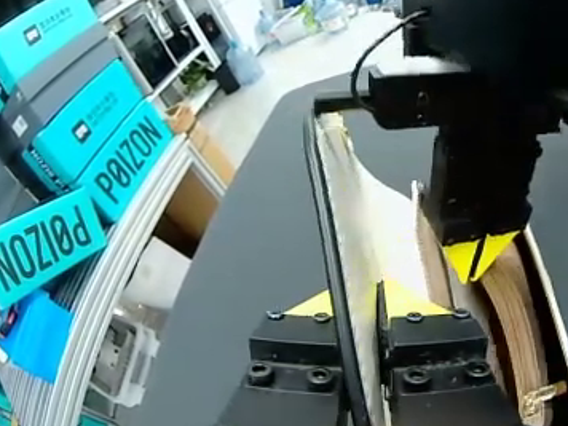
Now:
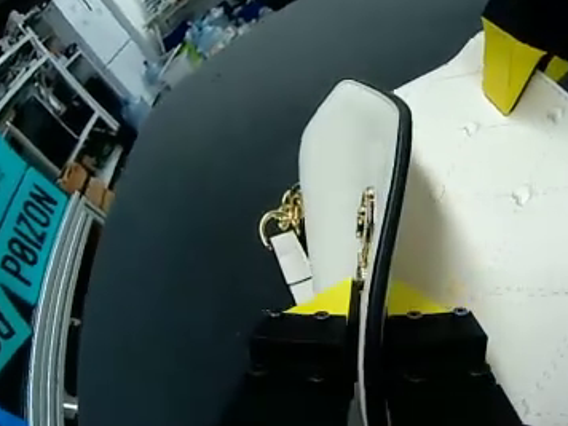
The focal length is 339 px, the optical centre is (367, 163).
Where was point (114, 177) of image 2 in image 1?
[202, 109]
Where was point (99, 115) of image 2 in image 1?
[203, 49]
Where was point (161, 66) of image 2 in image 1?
[276, 20]
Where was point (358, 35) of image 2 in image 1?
hidden
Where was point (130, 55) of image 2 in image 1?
[247, 1]
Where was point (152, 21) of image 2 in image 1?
out of view
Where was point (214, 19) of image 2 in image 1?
out of view
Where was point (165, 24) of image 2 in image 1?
out of view
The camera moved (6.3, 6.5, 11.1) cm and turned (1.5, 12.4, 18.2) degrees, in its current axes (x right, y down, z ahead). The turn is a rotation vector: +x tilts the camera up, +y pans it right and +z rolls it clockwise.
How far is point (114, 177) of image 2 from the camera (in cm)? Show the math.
In image 1: (202, 109)
Lens distortion: too large to triangulate
Estimated depth: about 299.6 cm
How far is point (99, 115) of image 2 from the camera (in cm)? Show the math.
In image 1: (203, 49)
Lens distortion: too large to triangulate
Estimated depth: about 280.8 cm
